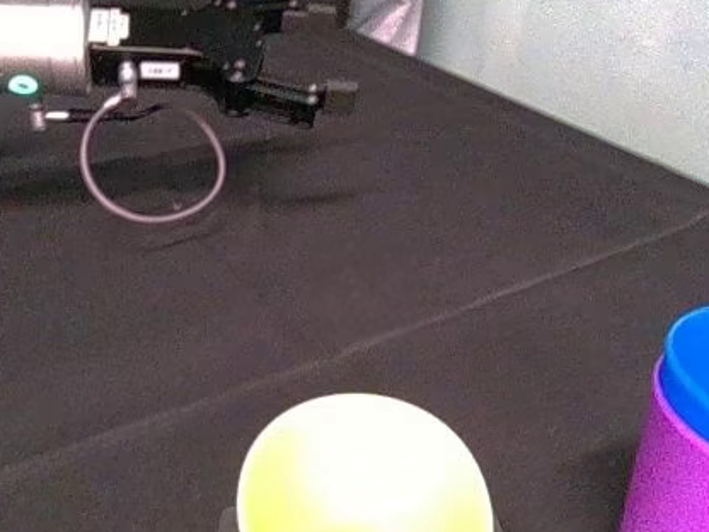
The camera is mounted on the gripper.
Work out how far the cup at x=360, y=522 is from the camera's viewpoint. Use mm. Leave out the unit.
178
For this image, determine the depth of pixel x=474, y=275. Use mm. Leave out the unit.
393
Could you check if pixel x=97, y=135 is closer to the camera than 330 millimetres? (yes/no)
no
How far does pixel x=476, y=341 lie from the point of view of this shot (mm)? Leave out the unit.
340
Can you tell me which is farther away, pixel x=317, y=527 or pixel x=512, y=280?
pixel x=512, y=280
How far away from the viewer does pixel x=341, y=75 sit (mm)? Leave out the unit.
707
